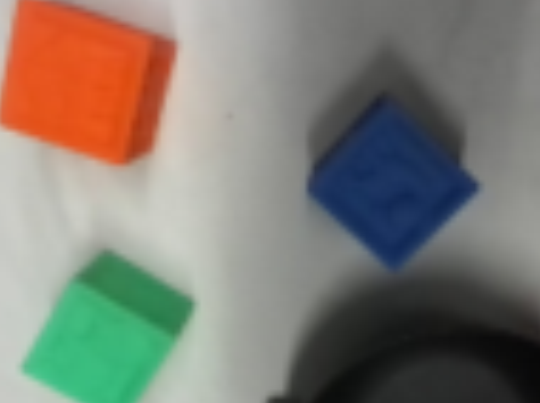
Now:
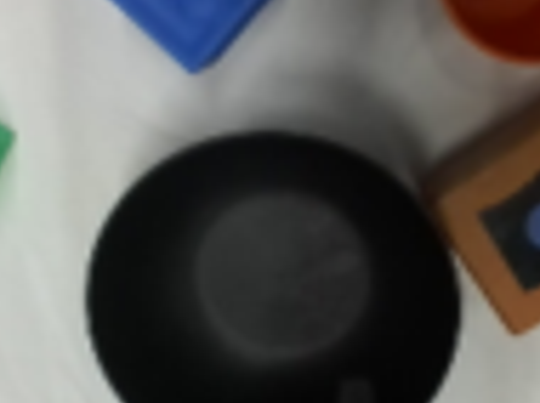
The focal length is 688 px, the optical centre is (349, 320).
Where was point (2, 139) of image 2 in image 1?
[185, 309]
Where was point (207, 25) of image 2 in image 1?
[410, 230]
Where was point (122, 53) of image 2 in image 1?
[302, 233]
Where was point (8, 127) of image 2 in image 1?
[189, 297]
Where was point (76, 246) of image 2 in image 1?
out of view
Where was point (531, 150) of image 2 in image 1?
out of view
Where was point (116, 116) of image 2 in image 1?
[291, 287]
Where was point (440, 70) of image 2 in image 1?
out of view
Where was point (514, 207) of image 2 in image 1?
out of view
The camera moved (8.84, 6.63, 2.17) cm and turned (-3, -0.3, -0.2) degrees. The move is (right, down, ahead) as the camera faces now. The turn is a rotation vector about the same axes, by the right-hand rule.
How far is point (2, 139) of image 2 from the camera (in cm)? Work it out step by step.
Match in image 1: (185, 309)
Lens distortion: small
With the camera's turn undone = (185, 309) rotated by (3, 0.3, 0.2) degrees = (189, 272)
Shift in x = 189 - 2 = 187 px
Pixels from centre = 189 - 349 = -160 px
Depth = (focal length * move right - pixels from centre * move ahead) / shift = (688 * 8.84 - (-160) * 2.17) / 187 = (6081.92 - (-347.2)) / 187 = 6429.12 / 187 = 34.4 cm
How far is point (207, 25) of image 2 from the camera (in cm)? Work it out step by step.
Match in image 1: (410, 230)
Lens distortion: small
With the camera's turn undone = (410, 230) rotated by (3, 0.3, 0.2) degrees = (415, 193)
Shift in x = 415 - 207 = 208 px
Pixels from centre = 415 - 349 = 66 px
Depth = (focal length * move right - pixels from centre * move ahead) / shift = (688 * 8.84 - 66 * 2.17) / 208 = (6081.92 - 143.22) / 208 = 5938.7 / 208 = 28.6 cm
